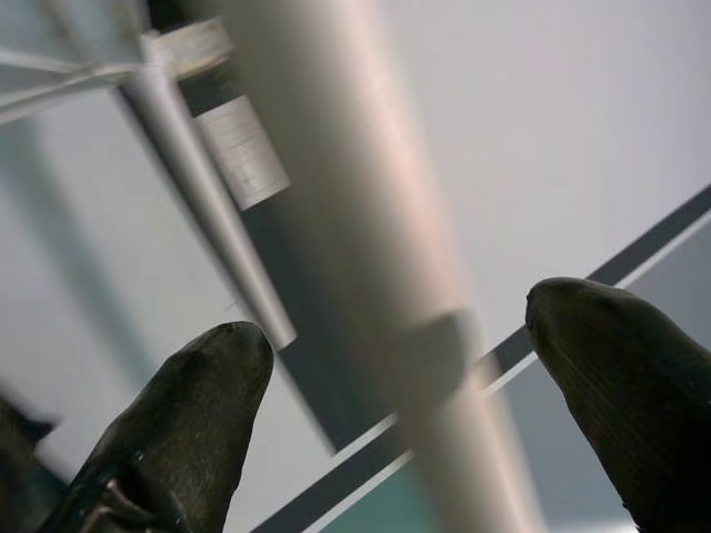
point (189, 516) distance from viewpoint: 6.4 cm
point (582, 391) distance from viewpoint: 8.3 cm
point (201, 422) distance from viewpoint: 7.2 cm
